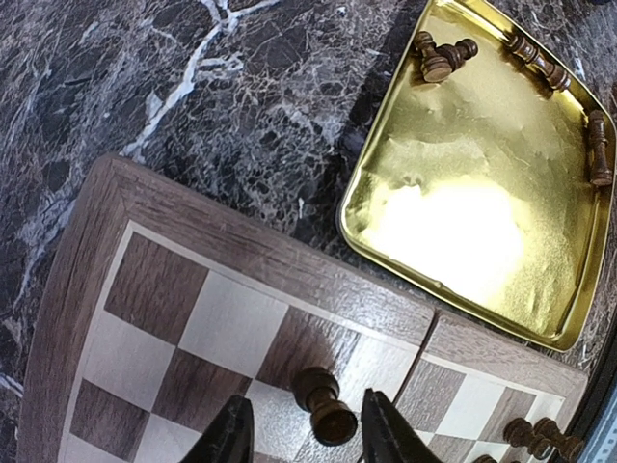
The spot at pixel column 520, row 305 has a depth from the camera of 15.3 centimetres.
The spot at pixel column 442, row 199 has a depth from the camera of 15.0 centimetres.
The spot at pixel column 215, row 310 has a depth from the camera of 10.8 centimetres.
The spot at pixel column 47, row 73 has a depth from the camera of 12.8 centimetres.
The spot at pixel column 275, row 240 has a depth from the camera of 11.2 centimetres.
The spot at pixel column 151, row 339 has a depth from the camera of 10.4 centimetres.
